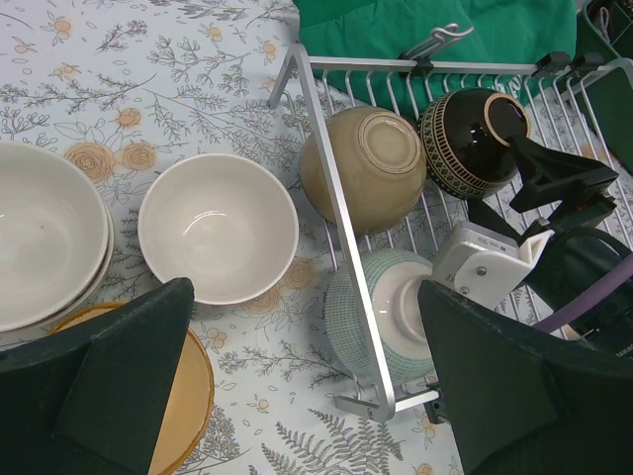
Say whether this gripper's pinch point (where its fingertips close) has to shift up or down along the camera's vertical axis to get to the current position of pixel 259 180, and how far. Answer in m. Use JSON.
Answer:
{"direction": "up", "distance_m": 0.066}

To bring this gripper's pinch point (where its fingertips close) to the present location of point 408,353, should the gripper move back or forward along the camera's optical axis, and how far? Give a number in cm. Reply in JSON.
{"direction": "forward", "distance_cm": 12.1}

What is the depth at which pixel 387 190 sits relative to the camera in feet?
0.952

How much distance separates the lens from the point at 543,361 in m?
0.073

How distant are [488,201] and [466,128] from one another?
0.140 metres

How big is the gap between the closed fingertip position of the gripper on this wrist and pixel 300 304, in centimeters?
20.4

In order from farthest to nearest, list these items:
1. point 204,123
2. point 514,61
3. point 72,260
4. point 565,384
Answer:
point 514,61 > point 204,123 > point 72,260 > point 565,384

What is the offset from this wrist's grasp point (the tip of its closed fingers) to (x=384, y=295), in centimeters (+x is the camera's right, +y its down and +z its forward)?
(5.5, 2.0, 12.4)

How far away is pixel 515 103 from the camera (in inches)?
13.73

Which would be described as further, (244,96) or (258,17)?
(258,17)

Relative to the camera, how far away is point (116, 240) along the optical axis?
318mm

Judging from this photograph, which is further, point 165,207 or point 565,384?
point 165,207

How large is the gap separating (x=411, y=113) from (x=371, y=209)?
157 millimetres

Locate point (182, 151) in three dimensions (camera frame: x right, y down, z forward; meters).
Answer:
(-0.116, -0.082, 0.355)

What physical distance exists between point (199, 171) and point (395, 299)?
0.175 meters

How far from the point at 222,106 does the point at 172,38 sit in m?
0.086

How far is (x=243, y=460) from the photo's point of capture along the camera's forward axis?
0.303 meters

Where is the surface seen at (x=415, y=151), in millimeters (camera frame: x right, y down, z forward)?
(83, -69, 300)

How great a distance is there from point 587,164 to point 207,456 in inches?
14.56

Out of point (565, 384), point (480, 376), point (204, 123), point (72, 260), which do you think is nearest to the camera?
point (565, 384)

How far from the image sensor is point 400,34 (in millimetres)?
387

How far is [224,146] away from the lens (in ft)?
1.208

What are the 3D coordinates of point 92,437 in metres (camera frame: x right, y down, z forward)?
(-0.046, 0.042, 0.082)

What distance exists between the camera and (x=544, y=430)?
0.071 meters

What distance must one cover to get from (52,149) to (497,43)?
1.632 feet

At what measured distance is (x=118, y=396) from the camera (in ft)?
0.303

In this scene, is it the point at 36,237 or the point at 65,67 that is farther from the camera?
the point at 65,67
